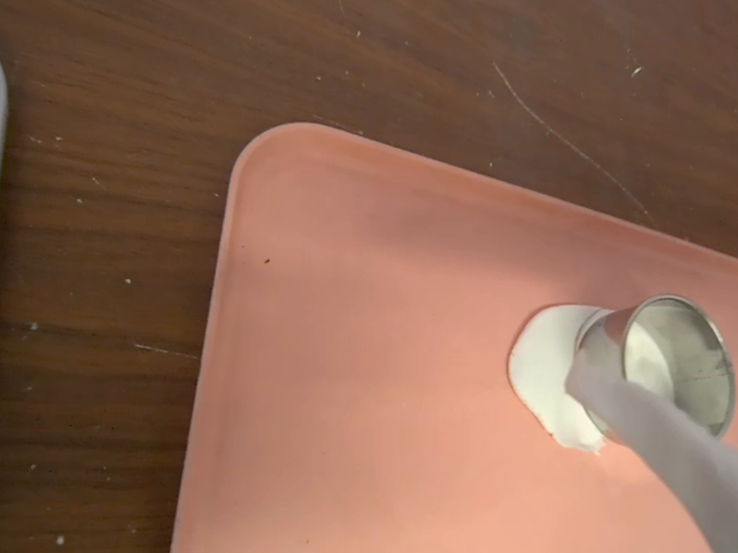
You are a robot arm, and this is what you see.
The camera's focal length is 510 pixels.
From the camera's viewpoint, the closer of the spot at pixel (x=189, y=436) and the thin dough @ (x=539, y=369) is the spot at pixel (x=189, y=436).
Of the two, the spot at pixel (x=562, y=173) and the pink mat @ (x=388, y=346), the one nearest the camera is the pink mat @ (x=388, y=346).
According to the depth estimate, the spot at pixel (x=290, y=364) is 205 mm from the camera.
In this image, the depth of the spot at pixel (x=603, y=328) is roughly 246 mm.
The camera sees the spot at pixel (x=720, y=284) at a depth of 308 mm.
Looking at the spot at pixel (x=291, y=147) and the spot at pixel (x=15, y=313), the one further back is the spot at pixel (x=291, y=147).
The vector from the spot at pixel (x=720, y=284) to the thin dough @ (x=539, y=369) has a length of 169 mm.
